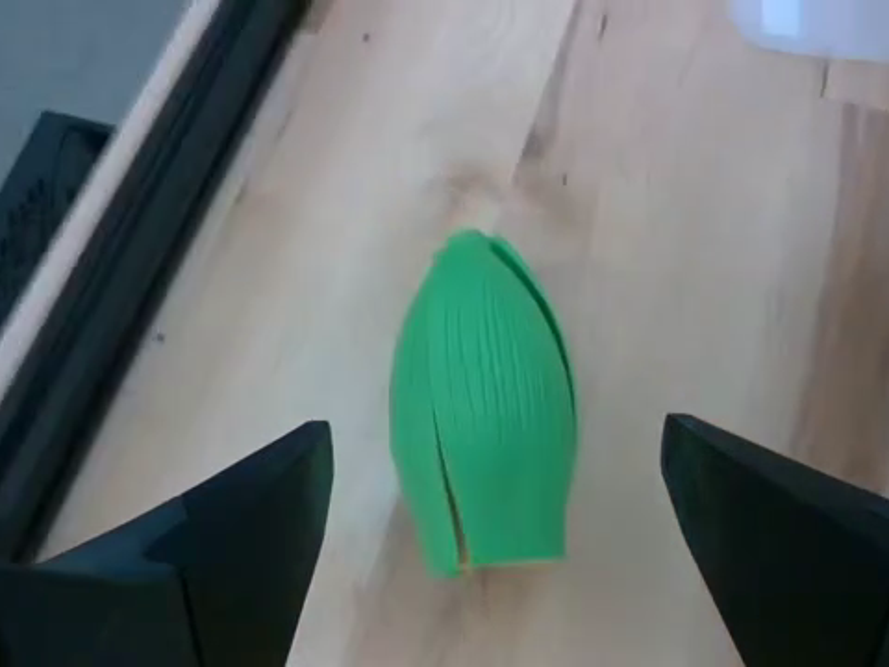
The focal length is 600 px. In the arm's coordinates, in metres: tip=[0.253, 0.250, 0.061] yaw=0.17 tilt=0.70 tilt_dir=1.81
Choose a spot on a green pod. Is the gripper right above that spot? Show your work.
Green pod: at (486, 427)
Where the gripper would land: (492, 467)
Gap right in the image ≈ -0.001 m
Gap up in the image ≈ 0.009 m
Image right, in the arm's axes = (cos(yaw), sin(yaw)) = (cos(0.17), sin(0.17)) = (0.986, 0.169)
Image up, in the arm's axes = (-sin(yaw), cos(yaw)) = (-0.169, 0.986)
Move = gap right × image right + gap up × image up = -0.001 × (0.986, 0.169) + 0.009 × (-0.169, 0.986) = (-0.003, 0.009) m
New position = tip + move = (0.253, 0.250) + (-0.003, 0.009) = (0.250, 0.259) m
Length of the move = √((-0.003)² + 0.009²) = 0.009 m
Lined up (within 0.02 m)? 0.009 < 0.02, so yes
